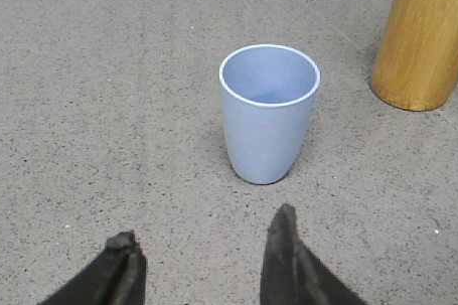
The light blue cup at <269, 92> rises 10.6 cm from the work surface.
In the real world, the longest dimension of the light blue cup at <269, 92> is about 11.9 cm.
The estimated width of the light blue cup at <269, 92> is 6.8 cm.
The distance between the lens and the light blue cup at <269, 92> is 43.6 cm.
